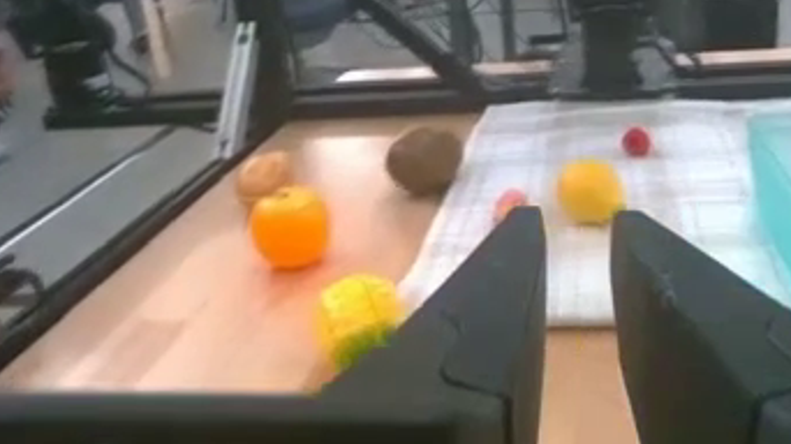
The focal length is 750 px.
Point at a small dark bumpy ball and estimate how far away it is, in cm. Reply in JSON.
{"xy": [426, 151], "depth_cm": 58.9}
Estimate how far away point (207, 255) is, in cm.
53.4
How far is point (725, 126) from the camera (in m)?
0.667
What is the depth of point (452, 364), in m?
0.064
